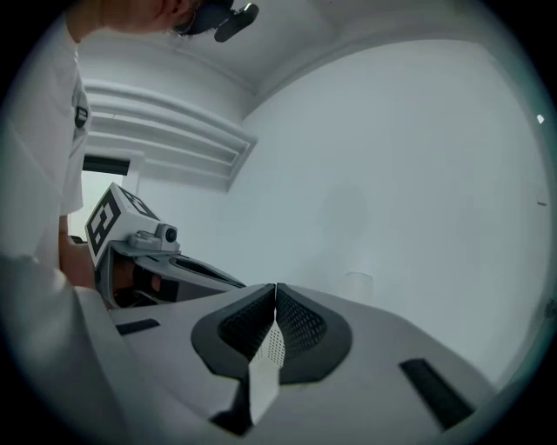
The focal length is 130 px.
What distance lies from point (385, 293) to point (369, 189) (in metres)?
0.463

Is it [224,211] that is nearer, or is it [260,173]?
[260,173]

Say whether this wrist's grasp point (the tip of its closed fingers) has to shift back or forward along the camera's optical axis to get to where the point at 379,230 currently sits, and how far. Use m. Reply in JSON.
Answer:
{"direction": "forward", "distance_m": 0.380}

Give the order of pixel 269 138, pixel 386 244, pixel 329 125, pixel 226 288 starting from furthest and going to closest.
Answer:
pixel 269 138, pixel 329 125, pixel 386 244, pixel 226 288

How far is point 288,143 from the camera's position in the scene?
2.812 ft

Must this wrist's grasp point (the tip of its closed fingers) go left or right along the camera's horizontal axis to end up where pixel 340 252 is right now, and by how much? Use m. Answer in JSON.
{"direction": "right", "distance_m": 0.302}

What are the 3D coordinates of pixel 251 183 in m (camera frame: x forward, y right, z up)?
(1.118, -0.244, 0.325)

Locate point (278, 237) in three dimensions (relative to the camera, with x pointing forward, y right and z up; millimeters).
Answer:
(870, -12, -113)

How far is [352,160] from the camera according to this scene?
1.877 feet

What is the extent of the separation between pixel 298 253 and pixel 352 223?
0.344 metres

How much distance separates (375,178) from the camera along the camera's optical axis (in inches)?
19.71

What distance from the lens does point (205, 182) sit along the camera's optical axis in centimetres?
126.0

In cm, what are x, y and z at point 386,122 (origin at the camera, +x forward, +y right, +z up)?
(43.6, 51.4, 47.5)

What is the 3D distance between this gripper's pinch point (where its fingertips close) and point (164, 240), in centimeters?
13.7

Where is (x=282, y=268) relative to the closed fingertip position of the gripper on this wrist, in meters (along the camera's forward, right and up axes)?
(0.715, 0.024, -0.254)

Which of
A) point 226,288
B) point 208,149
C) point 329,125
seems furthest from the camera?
point 208,149

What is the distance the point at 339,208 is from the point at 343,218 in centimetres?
5.5

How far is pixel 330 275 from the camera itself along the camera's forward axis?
0.616 metres

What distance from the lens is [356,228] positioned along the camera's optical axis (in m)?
0.556

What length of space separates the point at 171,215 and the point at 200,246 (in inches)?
17.04

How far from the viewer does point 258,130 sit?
1.122 metres

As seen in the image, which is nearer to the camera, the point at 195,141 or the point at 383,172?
the point at 383,172

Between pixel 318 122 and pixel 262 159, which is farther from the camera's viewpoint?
pixel 262 159

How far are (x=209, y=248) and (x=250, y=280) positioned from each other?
64.6 centimetres

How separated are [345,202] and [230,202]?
1.142 metres

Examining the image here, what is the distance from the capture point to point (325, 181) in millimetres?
667

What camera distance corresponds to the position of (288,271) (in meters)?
0.786
